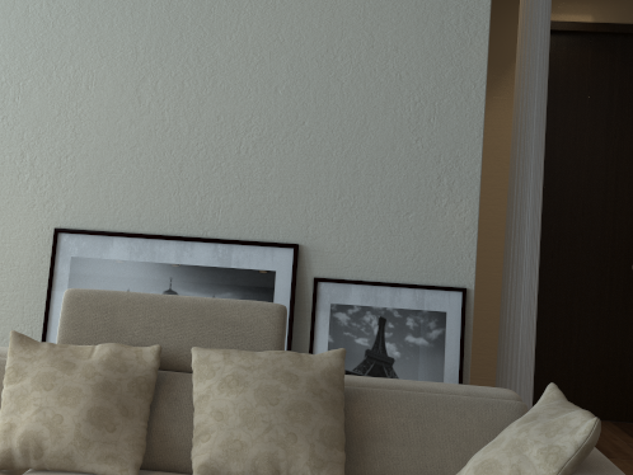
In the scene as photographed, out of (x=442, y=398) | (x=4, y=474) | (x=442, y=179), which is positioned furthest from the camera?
(x=442, y=179)

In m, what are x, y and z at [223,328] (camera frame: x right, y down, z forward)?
(-0.32, 0.31, 3.85)

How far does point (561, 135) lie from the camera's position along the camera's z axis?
27.2 ft

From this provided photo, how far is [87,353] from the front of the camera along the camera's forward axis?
12.2ft

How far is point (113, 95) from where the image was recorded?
5361 millimetres

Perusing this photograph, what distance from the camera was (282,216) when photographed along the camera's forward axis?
5333mm

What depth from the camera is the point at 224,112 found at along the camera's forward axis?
17.5 feet

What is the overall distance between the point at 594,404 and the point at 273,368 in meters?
5.13

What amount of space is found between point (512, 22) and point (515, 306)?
315 centimetres

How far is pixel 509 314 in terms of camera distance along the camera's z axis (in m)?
5.72

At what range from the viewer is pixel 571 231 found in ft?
27.2

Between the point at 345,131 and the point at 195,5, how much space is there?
0.94 meters

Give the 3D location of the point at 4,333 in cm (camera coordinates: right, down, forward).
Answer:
(-151, 47, 538)

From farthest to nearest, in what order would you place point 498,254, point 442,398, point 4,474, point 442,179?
point 498,254, point 442,179, point 442,398, point 4,474

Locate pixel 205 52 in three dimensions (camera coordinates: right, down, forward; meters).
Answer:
(-0.53, -0.89, 5.35)

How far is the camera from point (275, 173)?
17.5ft

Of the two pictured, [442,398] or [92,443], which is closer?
[92,443]

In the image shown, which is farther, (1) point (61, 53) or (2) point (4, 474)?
(1) point (61, 53)

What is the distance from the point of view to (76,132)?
537 cm

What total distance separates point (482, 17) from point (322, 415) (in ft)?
8.05

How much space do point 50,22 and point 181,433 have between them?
8.33 feet

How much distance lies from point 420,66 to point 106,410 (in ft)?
8.17

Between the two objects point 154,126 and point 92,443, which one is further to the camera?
point 154,126
